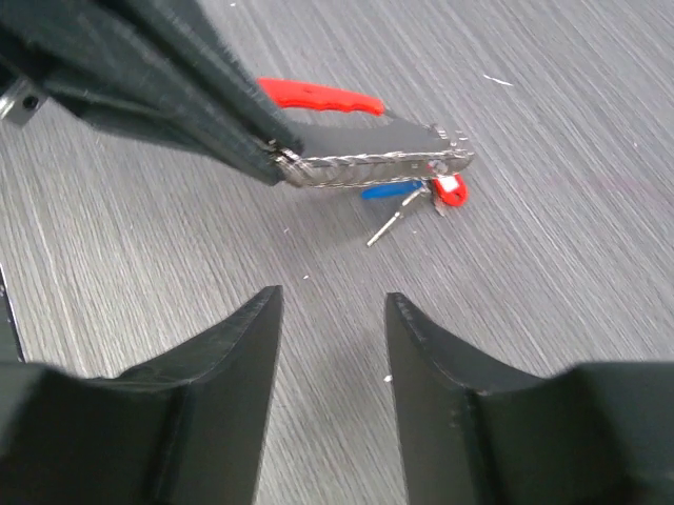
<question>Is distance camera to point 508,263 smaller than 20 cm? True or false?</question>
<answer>false</answer>
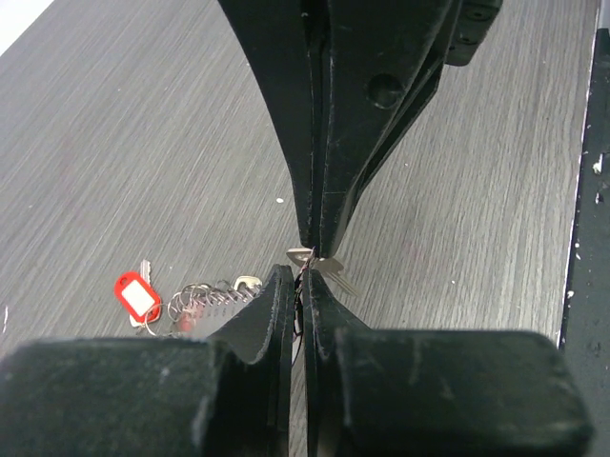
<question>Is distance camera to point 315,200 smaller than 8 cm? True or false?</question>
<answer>false</answer>
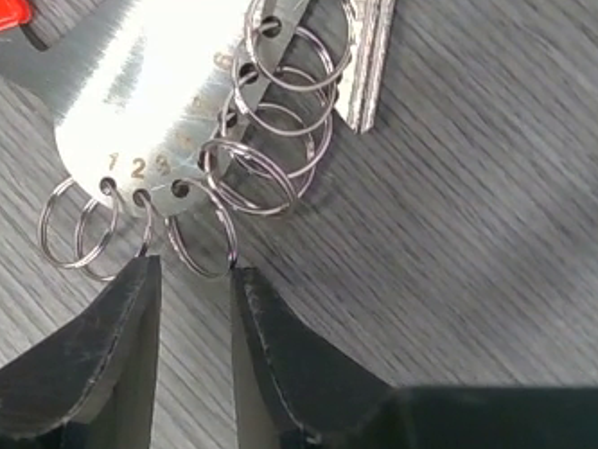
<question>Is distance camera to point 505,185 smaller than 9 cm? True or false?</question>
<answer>false</answer>
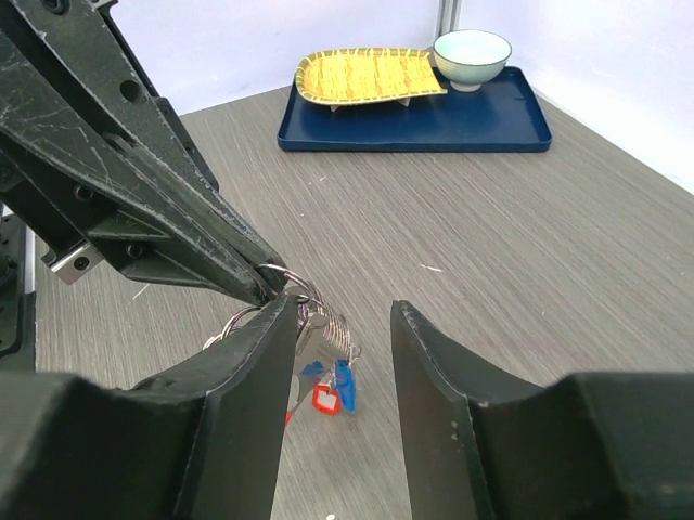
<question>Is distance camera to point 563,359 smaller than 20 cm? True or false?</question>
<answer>false</answer>
